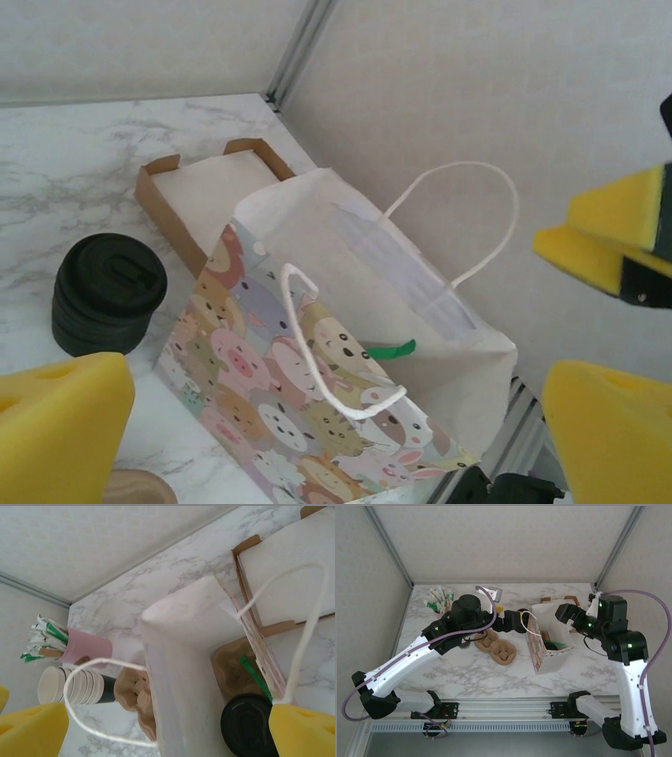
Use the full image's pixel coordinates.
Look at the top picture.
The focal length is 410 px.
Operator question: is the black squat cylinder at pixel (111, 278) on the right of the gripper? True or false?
False.
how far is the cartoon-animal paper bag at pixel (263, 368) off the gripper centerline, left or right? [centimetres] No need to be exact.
left: 6
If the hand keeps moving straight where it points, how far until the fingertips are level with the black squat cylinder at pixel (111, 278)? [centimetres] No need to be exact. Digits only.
22
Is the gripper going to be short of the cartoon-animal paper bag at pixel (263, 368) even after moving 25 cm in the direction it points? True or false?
False.
